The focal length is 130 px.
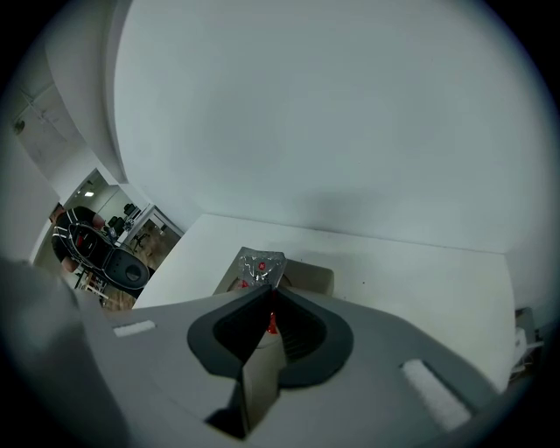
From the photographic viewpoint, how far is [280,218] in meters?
0.26

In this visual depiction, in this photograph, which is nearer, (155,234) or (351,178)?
(351,178)

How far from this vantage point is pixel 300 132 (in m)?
0.12

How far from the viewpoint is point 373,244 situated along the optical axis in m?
0.17

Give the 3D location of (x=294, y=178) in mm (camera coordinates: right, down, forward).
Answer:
(23, -58, 176)

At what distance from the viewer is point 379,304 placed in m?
0.12

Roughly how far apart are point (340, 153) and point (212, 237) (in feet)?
1.11

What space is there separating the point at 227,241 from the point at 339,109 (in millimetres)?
306

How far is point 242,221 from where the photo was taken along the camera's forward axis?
1.071 ft

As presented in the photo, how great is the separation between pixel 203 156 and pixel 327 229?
0.888 ft

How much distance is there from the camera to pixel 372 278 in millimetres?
144

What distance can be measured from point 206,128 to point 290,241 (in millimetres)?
236

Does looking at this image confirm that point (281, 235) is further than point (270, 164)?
Yes

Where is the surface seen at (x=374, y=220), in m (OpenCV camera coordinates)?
(0.136, 0.000, 0.160)

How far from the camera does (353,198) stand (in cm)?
15.4

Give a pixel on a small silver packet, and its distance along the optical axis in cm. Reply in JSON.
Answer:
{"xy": [261, 265], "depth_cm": 12.3}

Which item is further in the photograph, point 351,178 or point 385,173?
point 351,178

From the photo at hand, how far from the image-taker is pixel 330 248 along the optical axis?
0.20m
